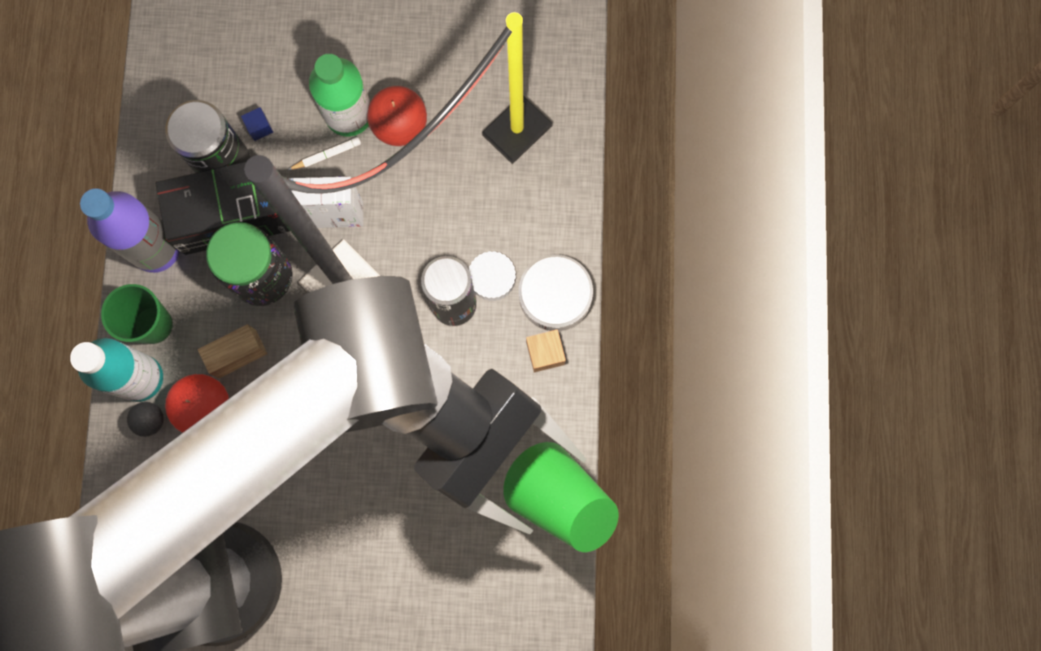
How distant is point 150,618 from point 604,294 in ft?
4.798

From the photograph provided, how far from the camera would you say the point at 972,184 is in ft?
7.481

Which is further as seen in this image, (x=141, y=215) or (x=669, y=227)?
(x=669, y=227)

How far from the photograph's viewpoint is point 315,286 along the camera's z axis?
1297 millimetres

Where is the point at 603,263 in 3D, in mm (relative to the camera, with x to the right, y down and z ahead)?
(169, -126, 2256)

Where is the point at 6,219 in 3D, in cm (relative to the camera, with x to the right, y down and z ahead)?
(-105.2, -21.7, 228.0)

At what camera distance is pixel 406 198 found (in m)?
1.331

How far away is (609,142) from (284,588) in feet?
4.349

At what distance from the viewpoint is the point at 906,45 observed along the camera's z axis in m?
2.335

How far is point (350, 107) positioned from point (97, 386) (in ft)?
1.348

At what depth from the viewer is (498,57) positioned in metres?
1.362

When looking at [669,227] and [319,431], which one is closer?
[319,431]

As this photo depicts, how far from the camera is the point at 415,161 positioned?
4.392 feet

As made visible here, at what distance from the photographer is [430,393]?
936mm

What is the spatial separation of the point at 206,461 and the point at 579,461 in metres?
0.547

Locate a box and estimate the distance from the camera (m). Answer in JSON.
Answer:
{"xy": [211, 207], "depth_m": 1.252}

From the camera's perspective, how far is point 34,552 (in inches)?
28.52
